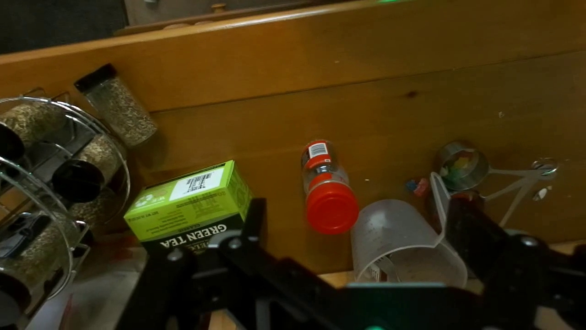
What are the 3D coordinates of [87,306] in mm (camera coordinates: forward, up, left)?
(375, -156, 231)

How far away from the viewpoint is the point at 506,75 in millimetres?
409

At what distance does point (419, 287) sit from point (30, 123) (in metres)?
0.404

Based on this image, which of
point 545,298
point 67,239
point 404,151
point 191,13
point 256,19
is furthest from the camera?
point 191,13

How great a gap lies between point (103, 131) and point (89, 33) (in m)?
1.050

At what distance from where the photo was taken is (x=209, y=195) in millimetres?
397

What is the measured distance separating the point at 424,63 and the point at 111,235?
1.566ft

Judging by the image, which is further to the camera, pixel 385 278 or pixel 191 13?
pixel 191 13

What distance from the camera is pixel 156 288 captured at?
0.302 feet

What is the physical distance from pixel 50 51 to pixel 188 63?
0.160 metres

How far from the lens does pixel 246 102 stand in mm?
416

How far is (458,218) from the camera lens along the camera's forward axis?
0.148 m

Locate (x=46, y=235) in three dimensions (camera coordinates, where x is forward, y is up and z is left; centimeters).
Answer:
(28.5, -5.8, 21.0)

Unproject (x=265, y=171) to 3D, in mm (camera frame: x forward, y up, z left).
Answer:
(463, -6, 41)

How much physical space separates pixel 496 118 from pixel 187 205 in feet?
1.329

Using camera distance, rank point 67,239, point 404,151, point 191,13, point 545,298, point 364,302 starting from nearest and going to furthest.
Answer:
point 364,302 < point 545,298 < point 67,239 < point 404,151 < point 191,13

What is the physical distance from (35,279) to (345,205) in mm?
268

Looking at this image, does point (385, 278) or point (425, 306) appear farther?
point (385, 278)

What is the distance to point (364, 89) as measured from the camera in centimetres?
41.3

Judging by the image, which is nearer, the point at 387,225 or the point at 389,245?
the point at 389,245

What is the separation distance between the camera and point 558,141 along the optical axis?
45.3 centimetres

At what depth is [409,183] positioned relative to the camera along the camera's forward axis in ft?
1.548

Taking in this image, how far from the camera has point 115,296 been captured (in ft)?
1.249
